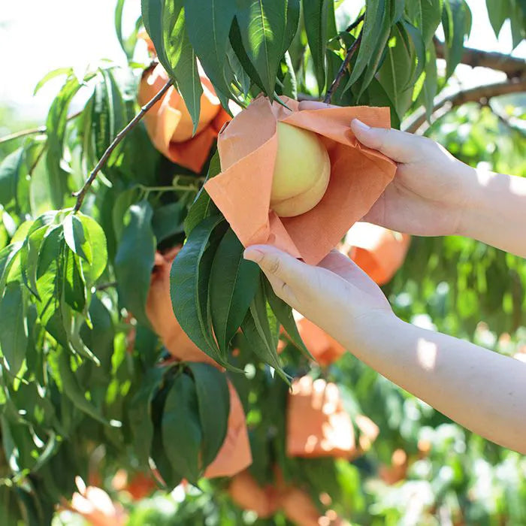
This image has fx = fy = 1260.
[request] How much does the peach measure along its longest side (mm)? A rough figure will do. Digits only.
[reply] 72
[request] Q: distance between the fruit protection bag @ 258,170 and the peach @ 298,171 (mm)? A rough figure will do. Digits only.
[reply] 41
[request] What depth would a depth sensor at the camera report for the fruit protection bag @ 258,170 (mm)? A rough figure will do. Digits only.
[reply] 995
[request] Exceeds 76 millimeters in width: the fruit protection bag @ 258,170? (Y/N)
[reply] Y.
